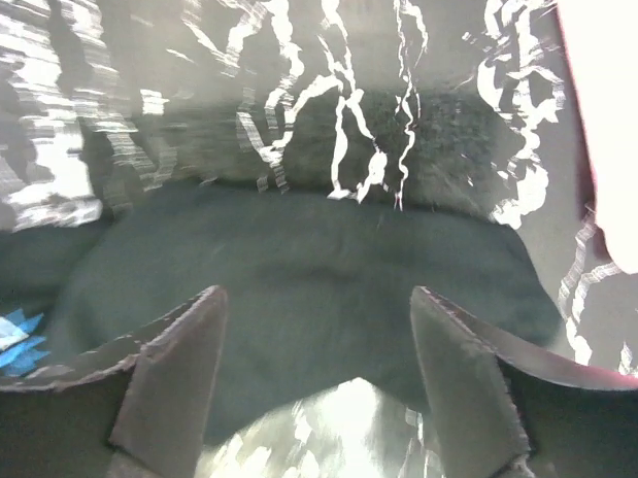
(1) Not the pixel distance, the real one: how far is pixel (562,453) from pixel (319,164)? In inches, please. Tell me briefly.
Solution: Close to 9.3 inches.
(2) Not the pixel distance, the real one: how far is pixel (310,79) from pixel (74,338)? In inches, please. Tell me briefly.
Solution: Close to 9.2 inches.
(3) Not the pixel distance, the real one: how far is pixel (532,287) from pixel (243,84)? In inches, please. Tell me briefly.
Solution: Close to 9.7 inches.
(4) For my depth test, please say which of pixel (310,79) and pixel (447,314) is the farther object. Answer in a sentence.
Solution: Pixel (310,79) is the farther one.
